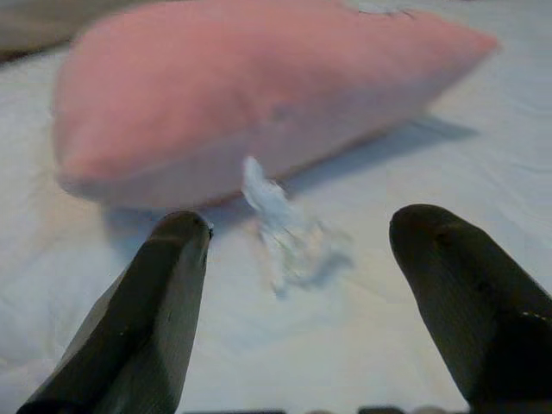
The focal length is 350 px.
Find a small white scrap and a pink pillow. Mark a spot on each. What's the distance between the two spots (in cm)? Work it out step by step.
Small white scrap: pixel (302, 246), depth ≈ 28.0 cm
Pink pillow: pixel (175, 90), depth ≈ 22.6 cm
Difference in the image plane ≈ 13.8 cm
Depth difference = 28.0 - 22.6 = 5.4 cm
Total distance = sqrt(difference in the image plane^2 + depth difference^2) = sqrt(13.8^2 + 5.4^2) = 14.8 cm
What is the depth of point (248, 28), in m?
0.271
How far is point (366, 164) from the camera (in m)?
0.363
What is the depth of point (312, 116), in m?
0.275
